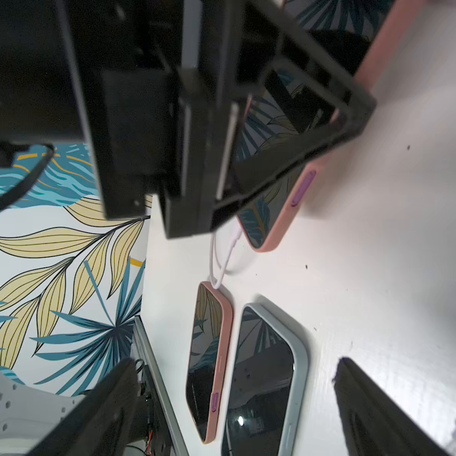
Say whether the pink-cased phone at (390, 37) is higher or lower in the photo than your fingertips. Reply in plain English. The pink-cased phone at (390, 37) is higher in the photo.
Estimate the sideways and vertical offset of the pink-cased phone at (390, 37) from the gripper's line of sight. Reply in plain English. Before approaching the pink-cased phone at (390, 37), the arm must first move 0.051 meters right and 0.102 meters up.
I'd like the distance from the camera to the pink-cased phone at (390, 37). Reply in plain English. Seen from the camera, the pink-cased phone at (390, 37) lies at a depth of 0.085 meters.
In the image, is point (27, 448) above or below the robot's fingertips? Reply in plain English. In the image, point (27, 448) is below the robot's fingertips.
